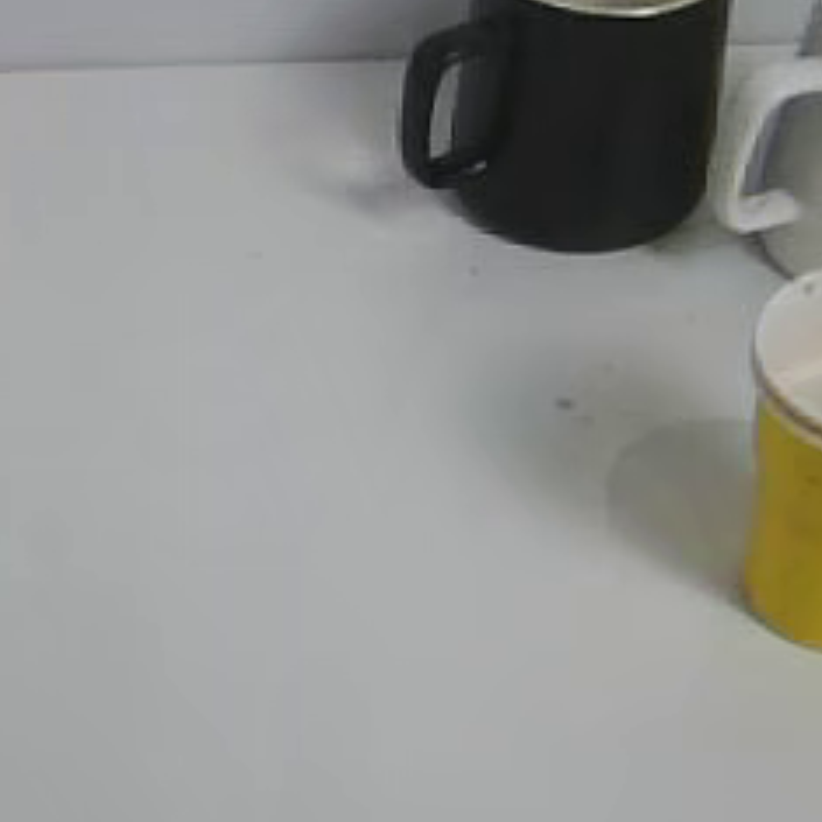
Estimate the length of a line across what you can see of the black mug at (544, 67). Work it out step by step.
True size ~ 10.3 cm
Edge pixels: (412, 50), (717, 90)
Size in the image = sqrt((717 - 412)**2 + (90 - 50)**2) = 308 px
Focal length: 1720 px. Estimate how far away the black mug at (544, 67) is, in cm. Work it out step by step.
Depth = focal length * true size / size in the image = 1720 * 10.3 / 308 = 57.5 cm
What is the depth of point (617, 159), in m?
0.56
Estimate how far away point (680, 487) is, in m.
0.51
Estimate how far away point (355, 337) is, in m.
0.56
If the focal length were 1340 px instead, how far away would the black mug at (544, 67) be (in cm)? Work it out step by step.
Depth = focal length * true size / size in the image = 1340 * 10.3 / 308 = 44.8 cm
